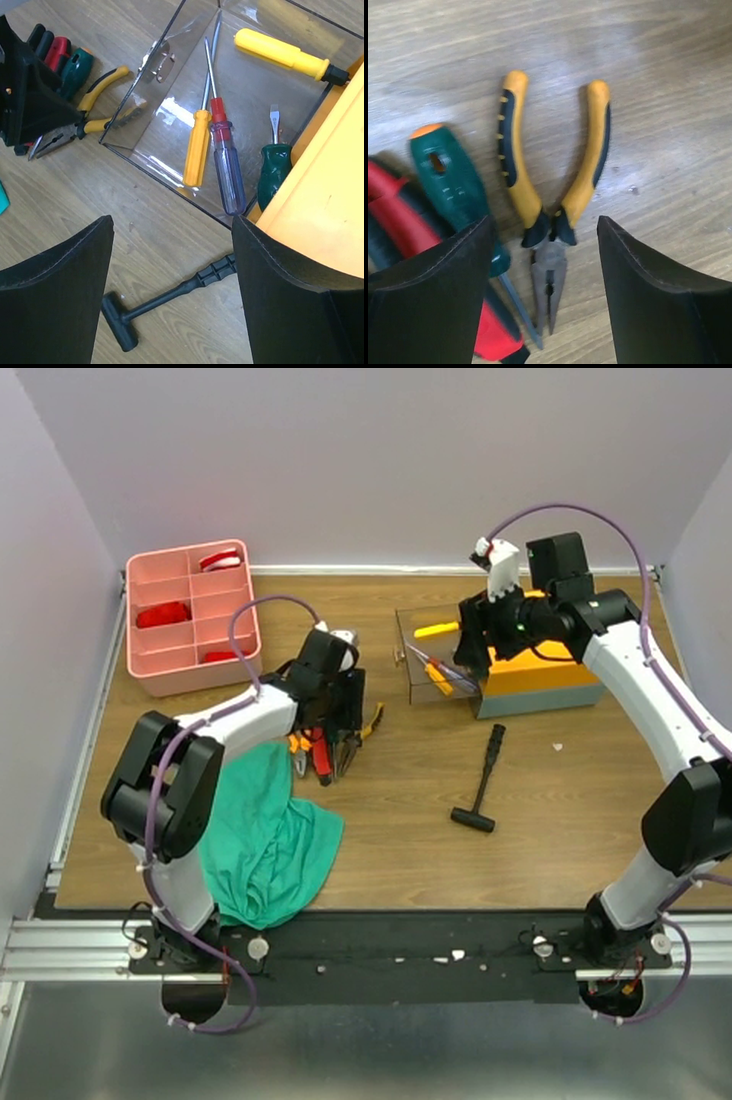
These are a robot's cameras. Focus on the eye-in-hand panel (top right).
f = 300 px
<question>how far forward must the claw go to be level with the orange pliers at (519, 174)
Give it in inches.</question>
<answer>1.0 inches</answer>
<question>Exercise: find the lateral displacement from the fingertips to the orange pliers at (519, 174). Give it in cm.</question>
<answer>left 1.4 centimetres</answer>
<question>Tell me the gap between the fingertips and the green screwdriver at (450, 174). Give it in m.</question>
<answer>0.051 metres</answer>
